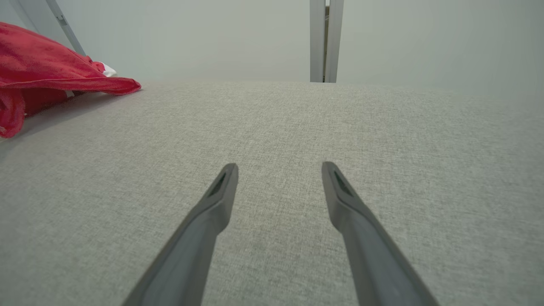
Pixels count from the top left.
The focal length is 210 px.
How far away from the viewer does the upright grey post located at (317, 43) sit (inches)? Looks like 21.7 in.
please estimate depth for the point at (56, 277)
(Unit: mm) It's 123 mm away.
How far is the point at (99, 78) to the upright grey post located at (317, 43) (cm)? Around 48.7 cm.
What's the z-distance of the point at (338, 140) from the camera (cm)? Depth: 18.6 cm.
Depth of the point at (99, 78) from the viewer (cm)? Estimated at 33.0 cm.
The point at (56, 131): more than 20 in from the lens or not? no
